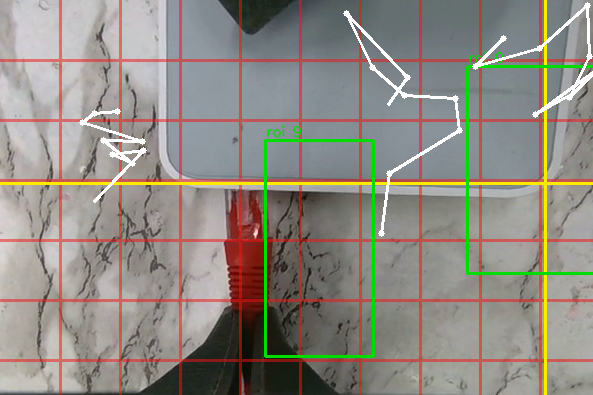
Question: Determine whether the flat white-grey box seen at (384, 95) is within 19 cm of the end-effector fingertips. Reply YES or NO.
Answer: YES

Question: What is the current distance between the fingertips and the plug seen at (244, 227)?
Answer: 3.4 cm, roughly.

